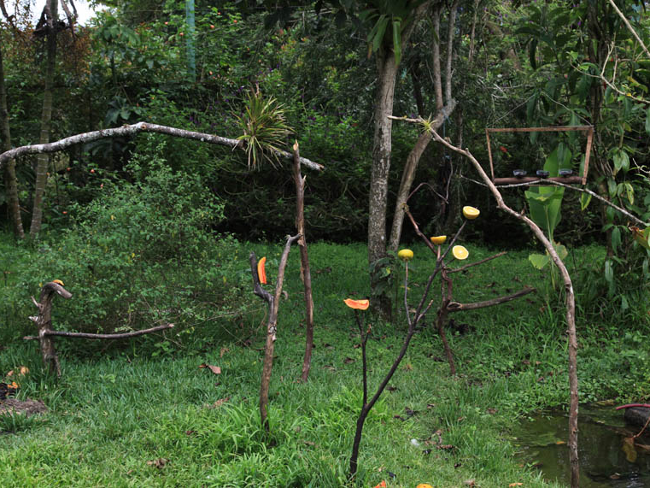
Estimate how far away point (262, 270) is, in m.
3.453
